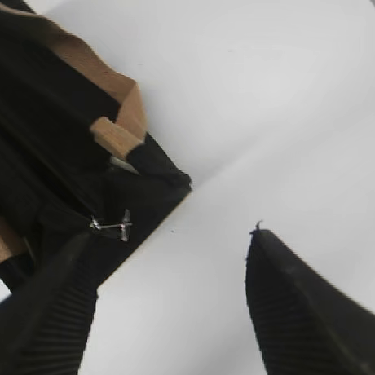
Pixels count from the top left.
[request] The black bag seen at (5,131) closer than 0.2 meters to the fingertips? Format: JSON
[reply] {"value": false}
